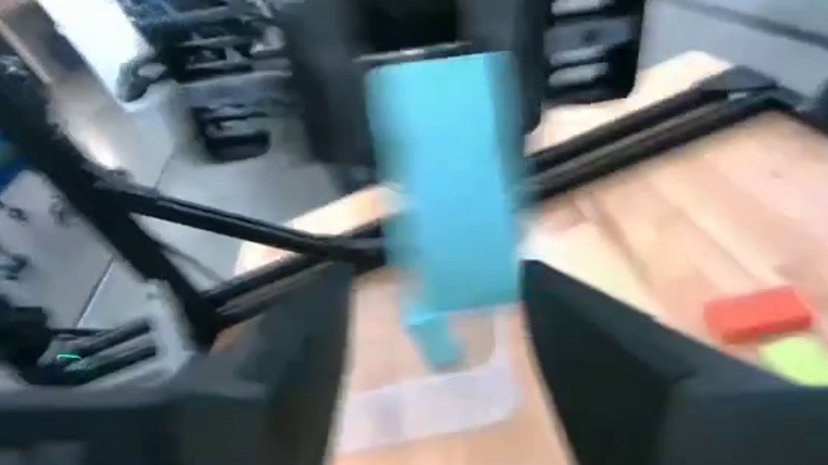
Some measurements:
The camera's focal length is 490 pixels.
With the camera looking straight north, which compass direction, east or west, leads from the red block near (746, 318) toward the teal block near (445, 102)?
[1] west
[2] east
[1] west
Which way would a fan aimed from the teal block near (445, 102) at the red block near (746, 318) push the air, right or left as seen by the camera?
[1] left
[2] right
[2] right
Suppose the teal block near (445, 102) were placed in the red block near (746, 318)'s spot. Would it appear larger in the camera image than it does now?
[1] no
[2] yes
[1] no
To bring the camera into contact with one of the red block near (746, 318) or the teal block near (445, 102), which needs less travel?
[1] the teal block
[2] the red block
[1] the teal block
